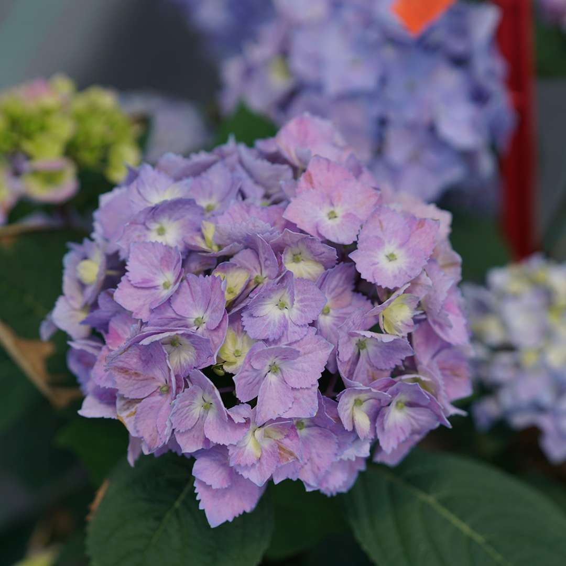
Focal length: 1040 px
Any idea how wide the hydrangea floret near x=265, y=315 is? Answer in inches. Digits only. 5.7
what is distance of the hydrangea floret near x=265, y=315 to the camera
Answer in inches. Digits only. 14.0
